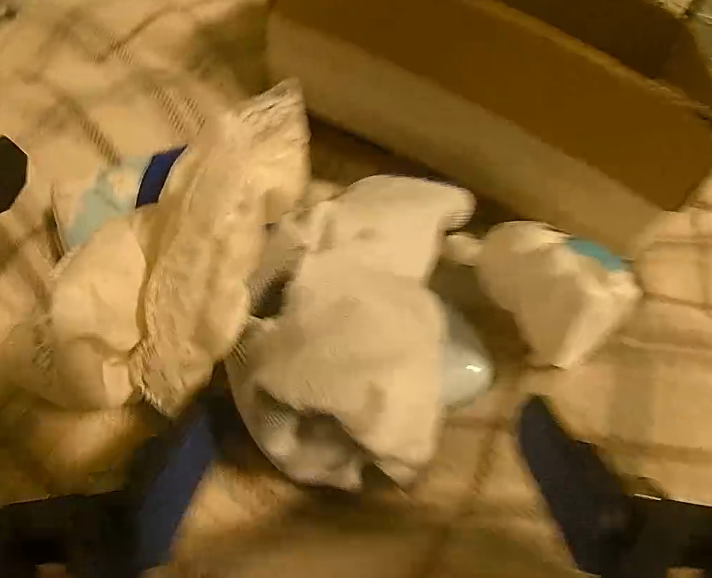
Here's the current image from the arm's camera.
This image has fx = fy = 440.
<question>Which sits in front relative to the camera, the crumpled white cloth near (358, 326) or the white packet near (555, 277)?</question>
<answer>Of the crumpled white cloth near (358, 326) and the white packet near (555, 277), the camera is closer to the crumpled white cloth.</answer>
<question>whether pixel (158, 315) is farther from the viewer than the box near (484, 66)
Reply YES or NO.</question>
<answer>NO</answer>
<question>Is pixel (627, 107) nearer to the camera than pixel (156, 63), or the other way round?</question>
<answer>Looking at pixel (156, 63) and pixel (627, 107), the camera sits closer to pixel (627, 107).</answer>
<question>Estimate the distance between the camera and pixel (225, 61).</question>
<answer>The estimated depth of pixel (225, 61) from the camera is 8.2in.</answer>
<question>Distance from camera: which is greater, pixel (572, 247) or pixel (216, 56)?</question>
<answer>Of the two, pixel (572, 247) and pixel (216, 56), the farther is pixel (216, 56).</answer>
